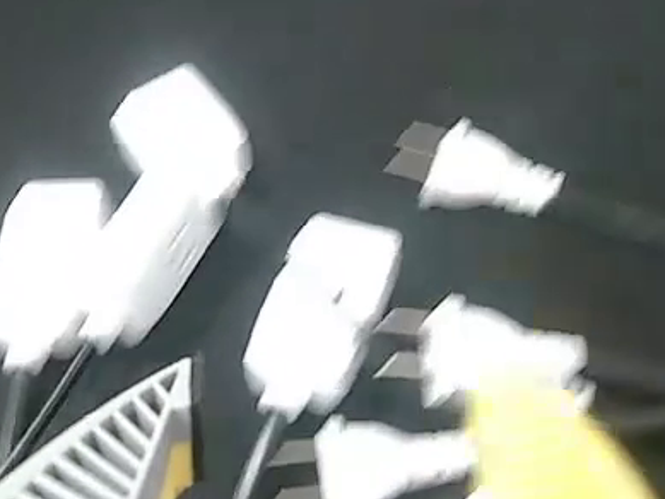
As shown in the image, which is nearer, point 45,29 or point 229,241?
point 229,241

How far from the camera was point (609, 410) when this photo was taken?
0.755 ft

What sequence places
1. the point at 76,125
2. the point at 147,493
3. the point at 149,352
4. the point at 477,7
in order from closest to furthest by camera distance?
1. the point at 147,493
2. the point at 149,352
3. the point at 76,125
4. the point at 477,7

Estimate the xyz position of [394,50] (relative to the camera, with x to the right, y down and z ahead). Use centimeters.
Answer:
(2.5, -8.1, 31.9)

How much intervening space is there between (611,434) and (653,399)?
1.7 cm

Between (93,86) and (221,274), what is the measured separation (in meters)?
0.113

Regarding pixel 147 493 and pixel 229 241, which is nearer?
pixel 147 493

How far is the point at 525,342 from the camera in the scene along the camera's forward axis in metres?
0.240

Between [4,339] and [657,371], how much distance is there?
7.67 inches

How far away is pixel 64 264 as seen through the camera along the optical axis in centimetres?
24.0

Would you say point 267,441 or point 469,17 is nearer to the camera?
point 267,441

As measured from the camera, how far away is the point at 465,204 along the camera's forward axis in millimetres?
273

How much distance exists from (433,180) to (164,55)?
0.431 ft

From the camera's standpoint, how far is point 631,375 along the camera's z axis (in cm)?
23.6

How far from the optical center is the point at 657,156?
283mm

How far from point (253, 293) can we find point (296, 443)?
54mm

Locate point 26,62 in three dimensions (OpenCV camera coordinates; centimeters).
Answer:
(-13.3, -8.2, 32.6)

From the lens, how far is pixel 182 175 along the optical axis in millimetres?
249

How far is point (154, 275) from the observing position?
0.237m

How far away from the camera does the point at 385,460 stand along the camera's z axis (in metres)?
0.211

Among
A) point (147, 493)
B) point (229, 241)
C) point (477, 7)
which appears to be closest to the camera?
point (147, 493)

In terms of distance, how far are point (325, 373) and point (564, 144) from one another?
129mm

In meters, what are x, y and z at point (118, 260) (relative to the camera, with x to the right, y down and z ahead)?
(-0.066, 0.003, 0.233)
